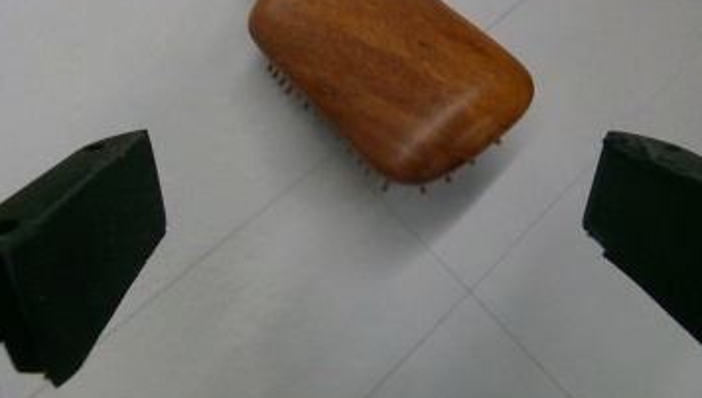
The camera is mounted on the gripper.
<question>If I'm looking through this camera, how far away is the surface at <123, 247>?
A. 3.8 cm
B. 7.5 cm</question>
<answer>B.</answer>
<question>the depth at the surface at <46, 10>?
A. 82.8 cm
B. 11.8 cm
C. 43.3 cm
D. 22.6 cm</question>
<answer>D.</answer>
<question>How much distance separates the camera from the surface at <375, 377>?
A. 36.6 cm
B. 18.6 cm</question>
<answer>B.</answer>
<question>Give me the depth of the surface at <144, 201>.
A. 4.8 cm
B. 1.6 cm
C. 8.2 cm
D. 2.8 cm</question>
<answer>C.</answer>
